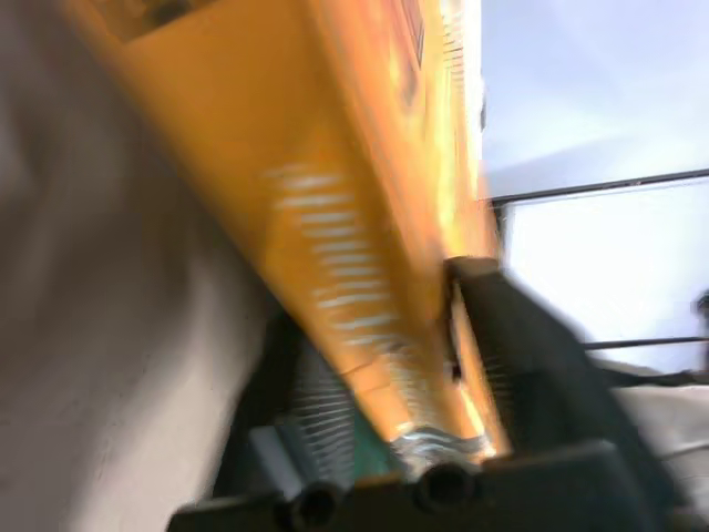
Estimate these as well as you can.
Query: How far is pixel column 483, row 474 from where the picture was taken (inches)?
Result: 2.4 in
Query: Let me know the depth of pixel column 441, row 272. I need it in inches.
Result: 3.7 in
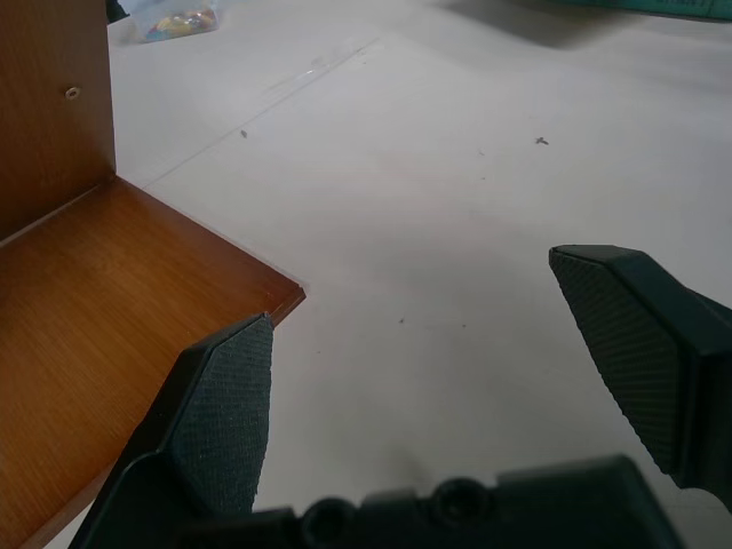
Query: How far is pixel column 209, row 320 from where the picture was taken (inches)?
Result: 8.4 in
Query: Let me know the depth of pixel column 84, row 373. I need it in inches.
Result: 7.8 in
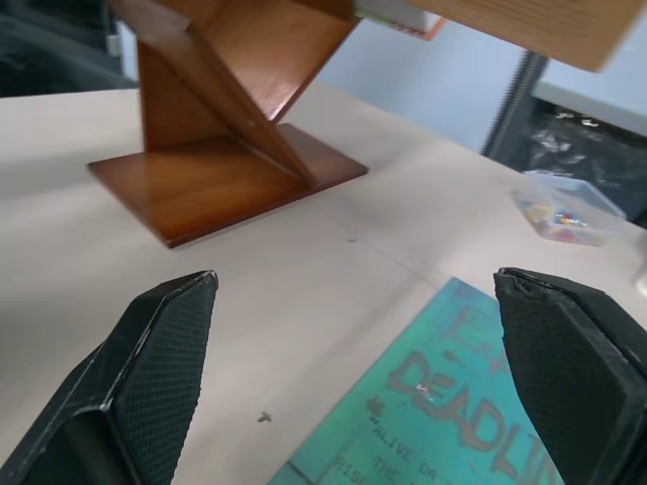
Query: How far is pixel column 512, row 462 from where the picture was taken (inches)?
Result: 8.4 in
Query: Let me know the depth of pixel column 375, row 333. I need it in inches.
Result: 12.3 in
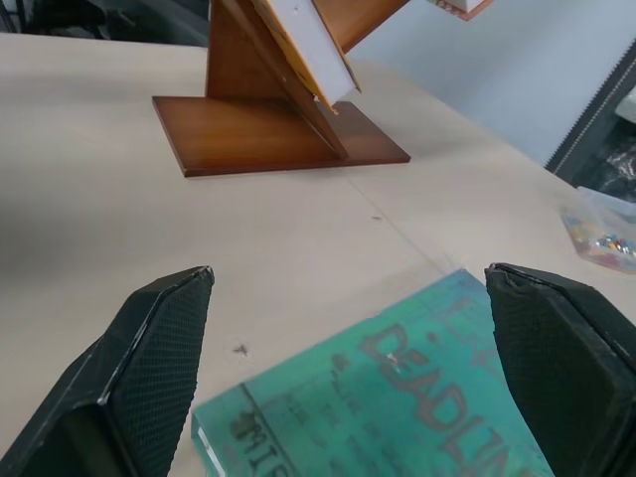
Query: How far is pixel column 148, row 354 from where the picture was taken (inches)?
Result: 2.6 in
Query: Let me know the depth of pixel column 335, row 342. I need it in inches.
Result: 9.5 in
